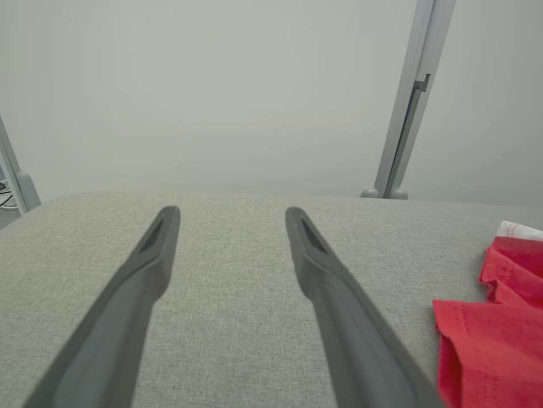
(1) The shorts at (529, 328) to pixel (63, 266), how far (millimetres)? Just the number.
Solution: 374
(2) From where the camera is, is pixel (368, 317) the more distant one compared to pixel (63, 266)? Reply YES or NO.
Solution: NO.
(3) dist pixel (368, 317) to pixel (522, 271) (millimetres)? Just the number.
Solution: 254
